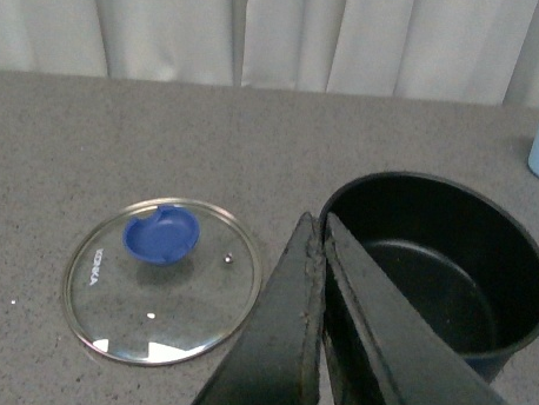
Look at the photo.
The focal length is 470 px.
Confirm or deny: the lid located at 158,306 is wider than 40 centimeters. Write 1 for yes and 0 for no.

0

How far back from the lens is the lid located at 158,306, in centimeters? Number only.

38.5

